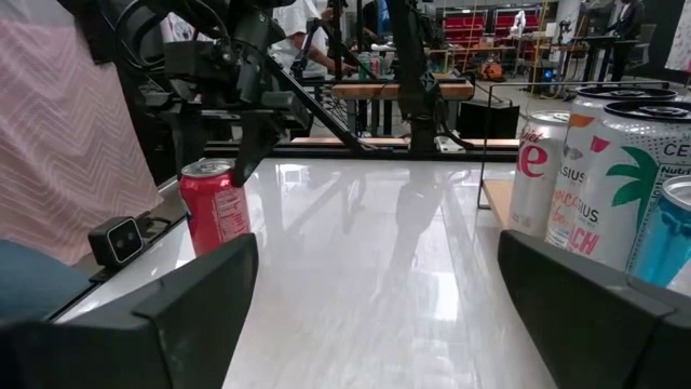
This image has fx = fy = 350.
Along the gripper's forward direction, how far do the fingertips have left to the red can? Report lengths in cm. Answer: 22.8
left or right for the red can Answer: left
